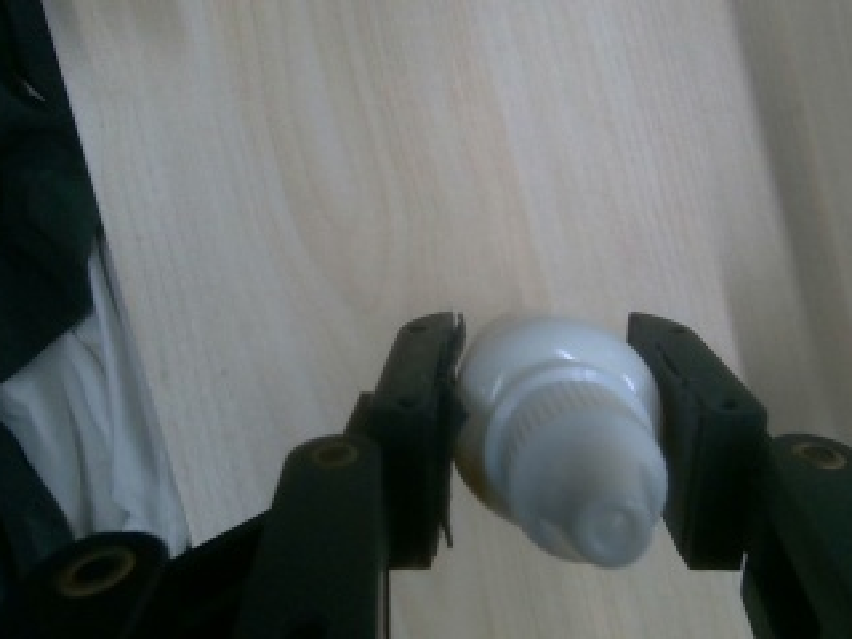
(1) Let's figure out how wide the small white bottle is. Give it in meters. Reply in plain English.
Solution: The small white bottle: about 0.028 m.
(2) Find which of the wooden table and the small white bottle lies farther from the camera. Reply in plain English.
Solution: The wooden table is more distant.
